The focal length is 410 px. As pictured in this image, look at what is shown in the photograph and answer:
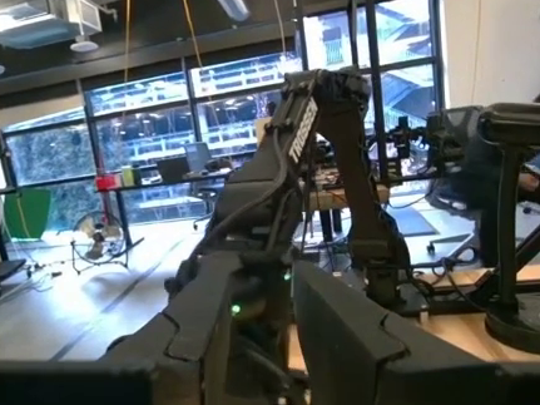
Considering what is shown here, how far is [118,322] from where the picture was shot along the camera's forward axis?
8.805ft

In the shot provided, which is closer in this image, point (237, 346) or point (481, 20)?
point (237, 346)

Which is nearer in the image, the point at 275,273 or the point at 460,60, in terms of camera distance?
the point at 275,273

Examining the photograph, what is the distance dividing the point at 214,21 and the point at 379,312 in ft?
15.465

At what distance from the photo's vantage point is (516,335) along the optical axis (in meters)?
0.579

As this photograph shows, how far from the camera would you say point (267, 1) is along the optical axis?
13.995ft

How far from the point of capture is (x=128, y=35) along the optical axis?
4.400 metres

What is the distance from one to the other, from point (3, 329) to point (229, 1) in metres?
3.247

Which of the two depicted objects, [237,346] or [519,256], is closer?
[237,346]

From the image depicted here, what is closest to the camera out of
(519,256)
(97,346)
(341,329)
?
(341,329)

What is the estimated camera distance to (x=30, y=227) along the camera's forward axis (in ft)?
14.930

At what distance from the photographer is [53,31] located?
403.4 cm

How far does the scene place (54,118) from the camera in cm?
462.5

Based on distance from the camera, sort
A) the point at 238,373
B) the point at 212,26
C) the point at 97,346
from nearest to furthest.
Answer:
the point at 238,373 < the point at 97,346 < the point at 212,26

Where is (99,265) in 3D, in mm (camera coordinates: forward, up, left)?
(3956, -637, 1735)

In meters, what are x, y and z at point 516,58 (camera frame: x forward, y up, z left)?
(3.825, 1.268, -2.158)

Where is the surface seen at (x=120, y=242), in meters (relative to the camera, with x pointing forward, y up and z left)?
(4.007, -0.409, 1.527)

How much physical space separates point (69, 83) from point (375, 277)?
4865mm

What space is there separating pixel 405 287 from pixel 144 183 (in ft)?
11.674

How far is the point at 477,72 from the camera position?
389.5cm

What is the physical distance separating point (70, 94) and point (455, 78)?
4094 mm

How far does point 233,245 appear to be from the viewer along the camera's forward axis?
0.358m

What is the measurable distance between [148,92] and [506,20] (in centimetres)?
353.7
